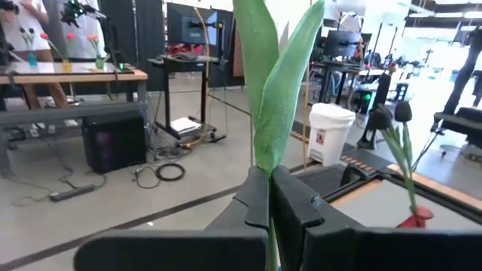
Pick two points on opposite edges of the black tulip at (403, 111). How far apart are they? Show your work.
Physical size: about 4.4 cm
Endpoints: (403, 101), (403, 122)
Size in pixels = 122 - 101 = 21 px
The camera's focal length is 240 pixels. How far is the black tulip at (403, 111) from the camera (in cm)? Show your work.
Depth = focal length * physical size / size in pixels = 240 * 4.4 / 21 = 50.3 cm
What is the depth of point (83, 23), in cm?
232.9
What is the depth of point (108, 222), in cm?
163.6
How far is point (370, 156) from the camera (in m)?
3.006
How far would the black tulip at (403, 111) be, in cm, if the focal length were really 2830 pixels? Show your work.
Depth = focal length * physical size / size in pixels = 2830 * 4.4 / 21 = 593.0 cm
